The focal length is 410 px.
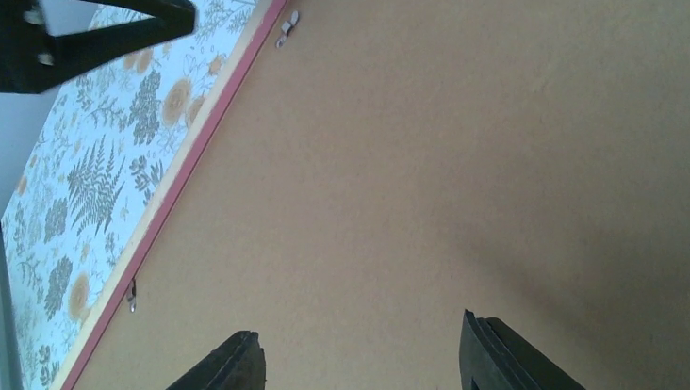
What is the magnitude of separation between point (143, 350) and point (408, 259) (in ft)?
0.634

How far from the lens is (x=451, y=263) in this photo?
0.471 feet

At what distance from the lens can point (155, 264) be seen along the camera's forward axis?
0.269 m

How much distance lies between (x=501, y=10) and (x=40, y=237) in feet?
1.741

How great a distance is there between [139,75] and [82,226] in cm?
15.8

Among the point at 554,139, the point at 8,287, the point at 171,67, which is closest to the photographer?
the point at 554,139

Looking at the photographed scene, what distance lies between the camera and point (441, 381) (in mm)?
135

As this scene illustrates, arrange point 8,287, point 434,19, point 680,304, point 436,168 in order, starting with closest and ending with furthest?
1. point 680,304
2. point 436,168
3. point 434,19
4. point 8,287

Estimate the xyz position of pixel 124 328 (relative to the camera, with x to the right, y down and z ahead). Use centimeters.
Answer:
(-14.9, 9.0, 27.2)

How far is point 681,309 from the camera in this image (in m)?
0.105

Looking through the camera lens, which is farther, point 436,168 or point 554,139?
point 436,168

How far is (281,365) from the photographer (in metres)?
0.178

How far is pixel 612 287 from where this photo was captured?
114 mm

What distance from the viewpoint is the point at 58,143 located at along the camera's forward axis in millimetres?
516

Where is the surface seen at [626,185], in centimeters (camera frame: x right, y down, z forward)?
(8.4, -0.3, 11.8)

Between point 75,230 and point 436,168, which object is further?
point 75,230

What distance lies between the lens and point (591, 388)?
4.37 inches

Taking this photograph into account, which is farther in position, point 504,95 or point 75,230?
point 75,230

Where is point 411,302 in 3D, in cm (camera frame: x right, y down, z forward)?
(2.5, 4.0, 14.9)

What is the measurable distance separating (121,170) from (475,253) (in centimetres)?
34.4

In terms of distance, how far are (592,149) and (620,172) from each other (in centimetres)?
1.1

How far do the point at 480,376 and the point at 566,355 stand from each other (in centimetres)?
5.2

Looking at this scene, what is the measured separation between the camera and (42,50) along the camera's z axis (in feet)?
0.554
